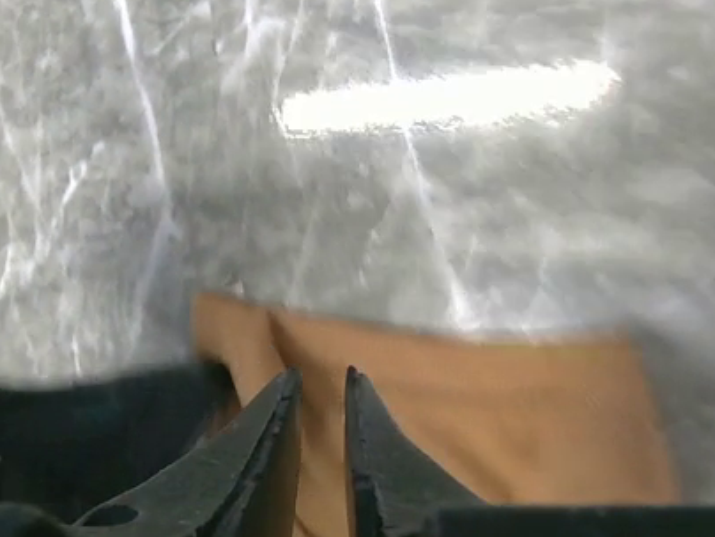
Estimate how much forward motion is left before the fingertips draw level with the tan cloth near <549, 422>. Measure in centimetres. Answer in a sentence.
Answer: The axial distance from the jaws to the tan cloth near <549, 422> is 3.2 cm.
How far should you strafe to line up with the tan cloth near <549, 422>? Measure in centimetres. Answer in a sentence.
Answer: The horizontal offset in the image from the tool tip to the tan cloth near <549, 422> is 7.0 cm to the right.
